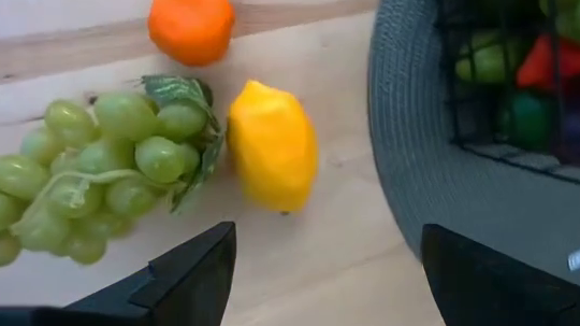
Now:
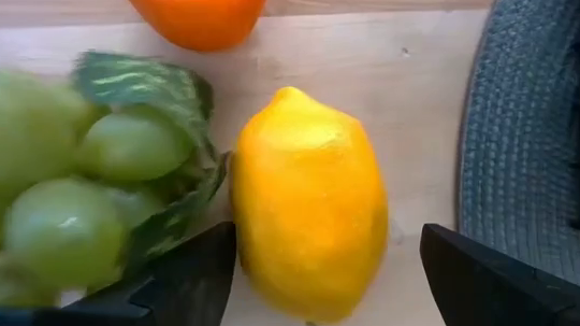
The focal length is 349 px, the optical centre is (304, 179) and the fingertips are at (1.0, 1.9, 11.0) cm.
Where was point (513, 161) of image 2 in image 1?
[406, 107]
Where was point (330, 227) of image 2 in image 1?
[285, 149]
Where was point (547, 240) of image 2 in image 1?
[436, 154]
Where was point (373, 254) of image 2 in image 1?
[312, 162]
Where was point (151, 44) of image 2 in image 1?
[168, 65]
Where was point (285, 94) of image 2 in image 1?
[249, 84]
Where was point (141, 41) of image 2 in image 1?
[161, 64]
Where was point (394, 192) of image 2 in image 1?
[330, 134]
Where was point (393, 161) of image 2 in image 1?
[327, 116]
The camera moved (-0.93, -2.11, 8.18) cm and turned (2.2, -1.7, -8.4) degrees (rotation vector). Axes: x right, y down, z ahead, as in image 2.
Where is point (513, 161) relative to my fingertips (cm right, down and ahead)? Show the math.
Match in image 1: (406, 107)
Lens distortion: small
Without the rotation = (406, 107) rotated by (-2.2, 1.7, 8.4) degrees = (425, 137)
Parallax in x = 425 - 513 = -88 px
Pixels from centre = 425 - 304 = 121 px
Depth = (focal length * move right - pixels from centre * move ahead) / parallax = (349 * (-0.93) - 121 * 8.18) / (-88) = (-324.57 - 989.78) / (-88) = -1314.35 / (-88) = 14.9 cm
Right of the camera = (x - centre x) * depth / focal length = (513 - 304) * 14.9 / 349 = 8.9 cm
Down from the camera = (y - centre y) * depth / focal length = (161 - 179) * 14.9 / 349 = -0.8 cm
Offset = (right, down, depth) - fingertips = (8.9, -0.8, 14.9) - (1.0, 1.9, 11.0) = (7.9, -2.7, 3.9) cm
If I closed now, would that point be between the fingertips? no
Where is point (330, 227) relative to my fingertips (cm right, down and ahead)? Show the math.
Match in image 1: (285, 149)
Lens distortion: small
Without the rotation = (285, 149) rotated by (-2.2, 1.7, 8.4) degrees = (299, 161)
Parallax in y = 161 - 227 = -66 px
Pixels from centre = 161 - 179 = -18 px
Depth = (focal length * move down - pixels from centre * move ahead) / parallax = (349 * (-2.11) - (-18) * 8.18) / (-66) = (-736.39 - (-147.24)) / (-66) = -589.15 / (-66) = 8.9 cm
Right of the camera = (x - centre x) * depth / focal length = (330 - 304) * 8.9 / 349 = 0.7 cm
Down from the camera = (y - centre y) * depth / focal length = (227 - 179) * 8.9 / 349 = 1.2 cm
Offset = (right, down, depth) - fingertips = (0.7, 1.2, 8.9) - (1.0, 1.9, 11.0) = (-0.3, -0.7, -2.1) cm
If I closed now, would that point be between the fingertips? maybe
